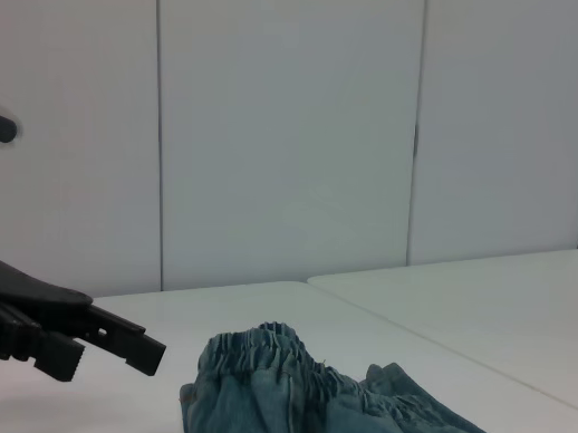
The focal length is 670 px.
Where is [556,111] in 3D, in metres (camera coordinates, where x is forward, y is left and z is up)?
(1.087, -0.429, 0.169)

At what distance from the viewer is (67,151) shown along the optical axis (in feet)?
2.523

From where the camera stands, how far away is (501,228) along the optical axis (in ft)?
3.586

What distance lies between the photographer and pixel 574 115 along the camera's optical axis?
1.107 meters

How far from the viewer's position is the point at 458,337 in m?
0.707

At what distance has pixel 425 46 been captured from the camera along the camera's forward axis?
94.8cm

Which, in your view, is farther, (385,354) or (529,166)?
(529,166)

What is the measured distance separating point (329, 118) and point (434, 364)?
0.396 meters

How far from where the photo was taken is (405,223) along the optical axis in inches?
39.48

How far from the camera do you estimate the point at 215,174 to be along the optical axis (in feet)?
2.789

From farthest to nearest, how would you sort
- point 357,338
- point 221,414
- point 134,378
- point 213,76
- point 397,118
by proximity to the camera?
point 397,118
point 213,76
point 357,338
point 134,378
point 221,414

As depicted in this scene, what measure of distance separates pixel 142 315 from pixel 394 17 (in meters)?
0.512

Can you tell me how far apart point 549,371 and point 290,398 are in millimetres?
327

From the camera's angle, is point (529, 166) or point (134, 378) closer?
point (134, 378)

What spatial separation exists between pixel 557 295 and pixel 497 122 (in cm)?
28.9

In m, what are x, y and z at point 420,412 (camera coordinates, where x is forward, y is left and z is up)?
(0.481, -0.094, -0.141)

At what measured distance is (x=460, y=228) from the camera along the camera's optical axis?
3.453 feet

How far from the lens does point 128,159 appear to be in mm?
799

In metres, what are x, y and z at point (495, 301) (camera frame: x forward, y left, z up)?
(0.853, -0.263, -0.109)

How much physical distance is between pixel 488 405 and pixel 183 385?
0.243 metres

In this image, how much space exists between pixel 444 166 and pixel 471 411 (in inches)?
21.24

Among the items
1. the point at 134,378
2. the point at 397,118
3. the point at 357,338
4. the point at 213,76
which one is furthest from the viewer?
the point at 397,118

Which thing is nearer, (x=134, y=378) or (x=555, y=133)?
(x=134, y=378)
